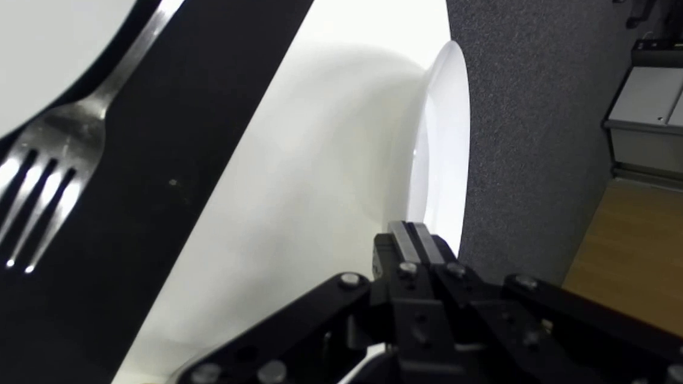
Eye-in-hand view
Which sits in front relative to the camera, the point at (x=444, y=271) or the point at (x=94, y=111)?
the point at (x=444, y=271)
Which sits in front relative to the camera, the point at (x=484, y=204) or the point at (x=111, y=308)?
the point at (x=111, y=308)
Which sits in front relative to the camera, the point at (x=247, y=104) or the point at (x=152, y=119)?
the point at (x=152, y=119)
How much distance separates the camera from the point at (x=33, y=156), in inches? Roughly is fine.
6 in
